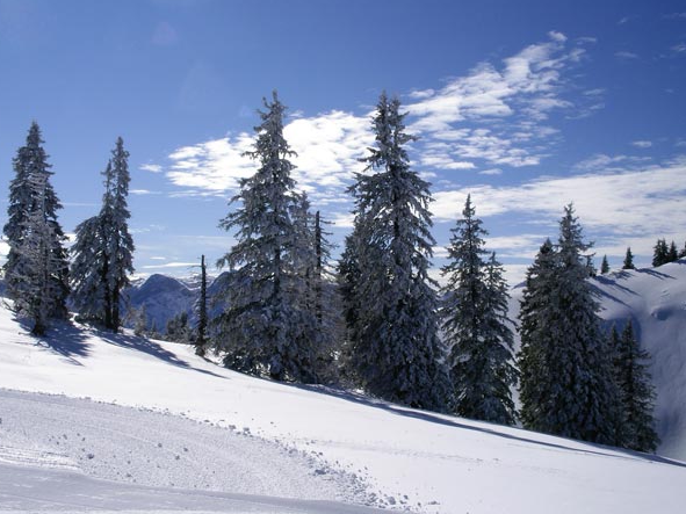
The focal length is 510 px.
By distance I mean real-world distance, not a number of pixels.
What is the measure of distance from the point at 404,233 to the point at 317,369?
780cm

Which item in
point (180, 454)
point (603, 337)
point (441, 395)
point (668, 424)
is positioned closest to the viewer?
point (180, 454)

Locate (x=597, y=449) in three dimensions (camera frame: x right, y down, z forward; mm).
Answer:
(8378, 6353, 16852)

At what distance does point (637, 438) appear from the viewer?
36.6m

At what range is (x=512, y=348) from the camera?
28315 millimetres

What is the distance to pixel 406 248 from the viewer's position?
23561 mm

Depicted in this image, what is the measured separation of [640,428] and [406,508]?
3767cm

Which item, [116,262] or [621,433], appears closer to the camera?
[621,433]

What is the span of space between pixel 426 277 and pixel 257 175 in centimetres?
940

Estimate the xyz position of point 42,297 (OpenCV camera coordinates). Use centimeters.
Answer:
(-1503, 203, 2509)

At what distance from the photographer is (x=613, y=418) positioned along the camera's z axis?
26.4 m

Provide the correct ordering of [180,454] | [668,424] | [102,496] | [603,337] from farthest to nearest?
[668,424] > [603,337] > [180,454] > [102,496]

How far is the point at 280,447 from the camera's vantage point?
9316 mm

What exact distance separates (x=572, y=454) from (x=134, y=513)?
1191 centimetres

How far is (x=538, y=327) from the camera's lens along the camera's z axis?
29494mm

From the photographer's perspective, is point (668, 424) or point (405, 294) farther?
point (668, 424)

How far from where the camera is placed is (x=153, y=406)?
38.5 ft

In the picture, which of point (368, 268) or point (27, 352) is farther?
point (368, 268)

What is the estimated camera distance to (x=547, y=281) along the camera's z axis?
29.1m

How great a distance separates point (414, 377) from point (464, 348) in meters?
6.35

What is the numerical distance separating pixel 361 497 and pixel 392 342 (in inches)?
645

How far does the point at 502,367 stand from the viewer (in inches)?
1105

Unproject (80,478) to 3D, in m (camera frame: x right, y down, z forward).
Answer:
(-3.17, 2.68, 6.08)
